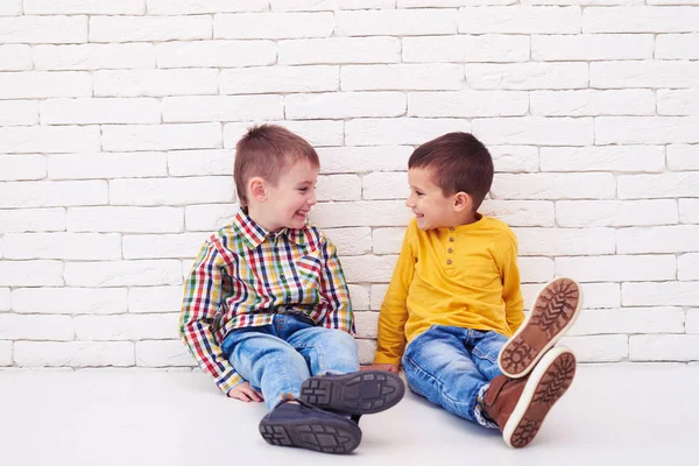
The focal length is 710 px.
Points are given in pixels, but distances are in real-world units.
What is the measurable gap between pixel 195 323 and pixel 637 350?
1.45 meters

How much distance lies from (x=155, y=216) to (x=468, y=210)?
1.02 m

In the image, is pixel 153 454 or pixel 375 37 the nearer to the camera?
pixel 153 454

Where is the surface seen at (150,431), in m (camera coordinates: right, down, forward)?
(-0.50, 0.50, 1.78)

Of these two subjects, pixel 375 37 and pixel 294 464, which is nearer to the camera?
pixel 294 464

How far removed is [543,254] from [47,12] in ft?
5.89

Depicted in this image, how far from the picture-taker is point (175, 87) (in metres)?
2.31

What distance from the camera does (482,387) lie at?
1.77 metres

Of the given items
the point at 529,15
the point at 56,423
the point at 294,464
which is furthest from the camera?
the point at 529,15

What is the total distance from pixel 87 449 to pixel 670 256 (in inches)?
72.8

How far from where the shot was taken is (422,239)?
226cm

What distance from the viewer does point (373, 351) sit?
2.40m

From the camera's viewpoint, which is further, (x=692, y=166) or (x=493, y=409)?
(x=692, y=166)

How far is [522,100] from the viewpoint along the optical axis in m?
2.31

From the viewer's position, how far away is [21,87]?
7.61ft

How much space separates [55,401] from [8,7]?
1264 mm

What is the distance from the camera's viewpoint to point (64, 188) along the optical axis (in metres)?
2.35

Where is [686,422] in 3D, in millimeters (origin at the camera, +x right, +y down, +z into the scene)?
(849, 476, 1789)

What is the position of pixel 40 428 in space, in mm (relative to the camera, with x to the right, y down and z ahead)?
(-790, 498, 1815)

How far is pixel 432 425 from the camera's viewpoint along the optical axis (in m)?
1.82

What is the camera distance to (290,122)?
2.32 metres

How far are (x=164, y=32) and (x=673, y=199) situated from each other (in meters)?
1.74

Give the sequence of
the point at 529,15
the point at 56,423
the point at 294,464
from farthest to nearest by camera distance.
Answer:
the point at 529,15, the point at 56,423, the point at 294,464
